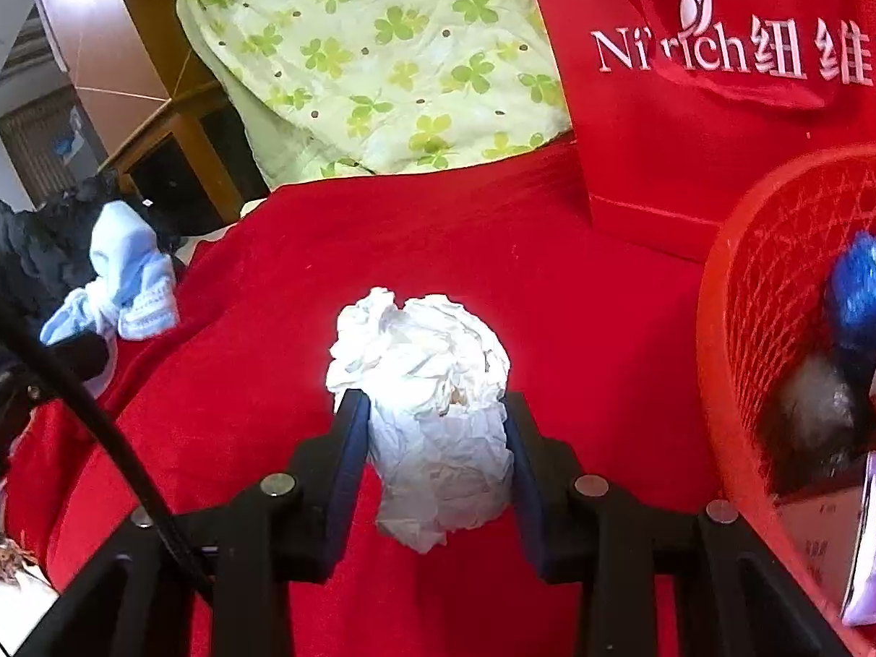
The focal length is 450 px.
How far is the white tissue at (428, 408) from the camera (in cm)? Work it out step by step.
Physical size ≈ 3.8 cm
Edge pixels: (370, 431), (506, 380)
Size in the image = sqrt((506 - 370)^2 + (431 - 380)^2) = 145 px
Depth = focal length * physical size / size in the image = 450 * 3.8 / 145 = 11.8 cm
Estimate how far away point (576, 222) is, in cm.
44.7
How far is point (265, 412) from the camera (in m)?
0.42
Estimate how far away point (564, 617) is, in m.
0.17
